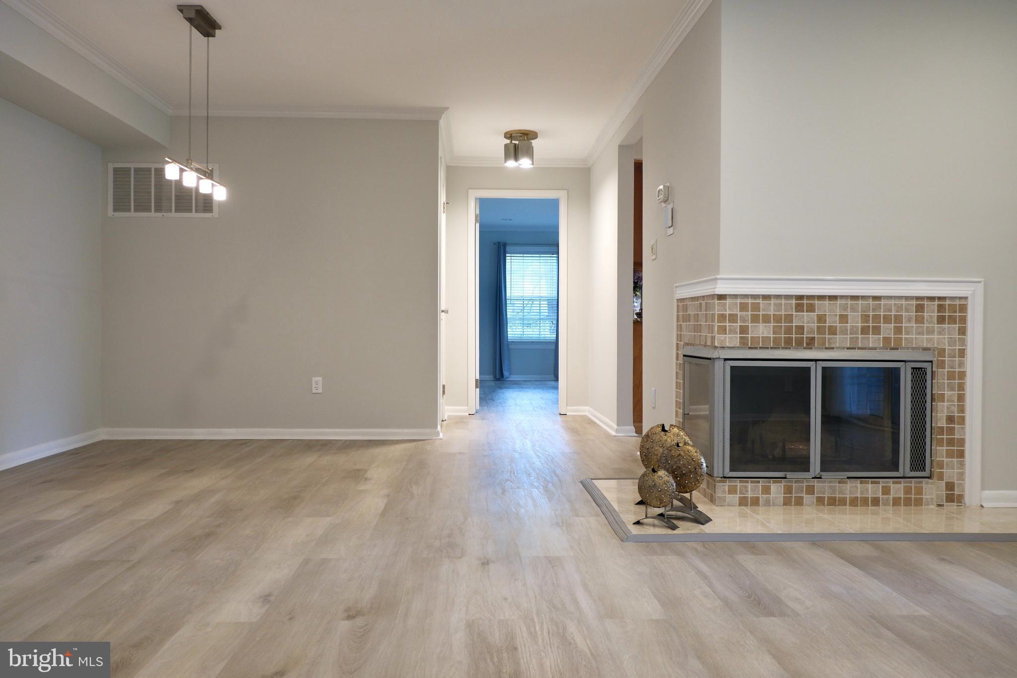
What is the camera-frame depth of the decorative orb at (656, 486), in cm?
308.5
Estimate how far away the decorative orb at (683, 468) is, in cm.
321.7
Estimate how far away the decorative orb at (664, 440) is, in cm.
343.1
